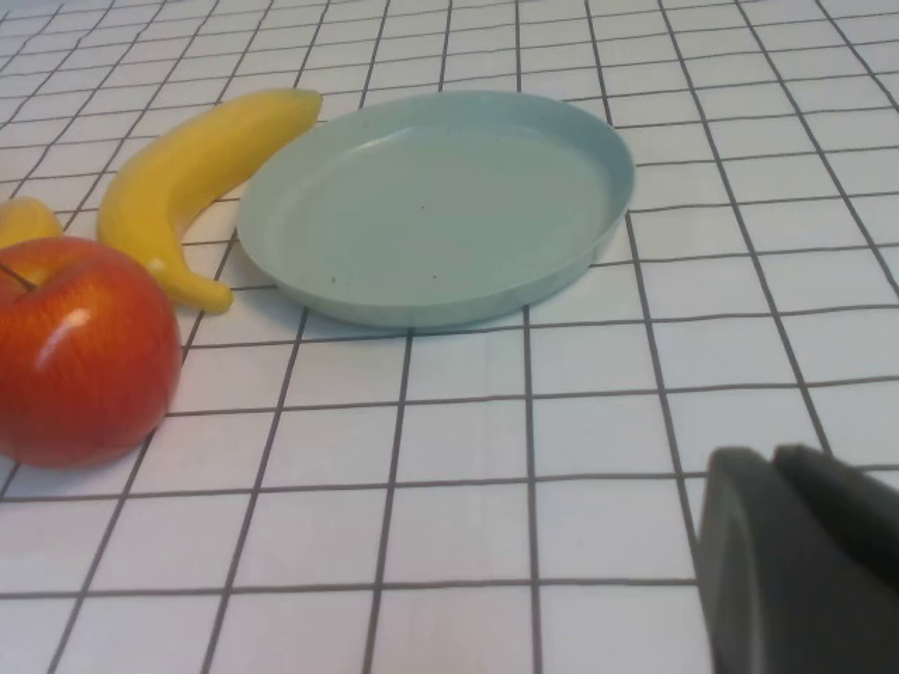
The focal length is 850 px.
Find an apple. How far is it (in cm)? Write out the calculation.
Pixel: (89, 326)
Edges: (90, 242), (90, 464)
Size in pixels = 464 - 242 = 222 px
Real size ~ 8.0 cm
Distance from the camera = focal length * real size / size in pixels = 850 * 8.0 / 222 = 30.6 cm
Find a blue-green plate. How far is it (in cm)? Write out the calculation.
Pixel: (438, 209)
Edges: (239, 209), (624, 209)
Size in pixels = 624 - 239 = 385 px
Real size ~ 17.9 cm
Distance from the camera = focal length * real size / size in pixels = 850 * 17.9 / 385 = 39.5 cm
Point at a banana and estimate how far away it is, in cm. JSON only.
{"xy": [207, 155], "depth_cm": 42.9}
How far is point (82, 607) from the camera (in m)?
0.272
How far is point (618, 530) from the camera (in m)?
0.267
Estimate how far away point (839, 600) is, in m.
0.078
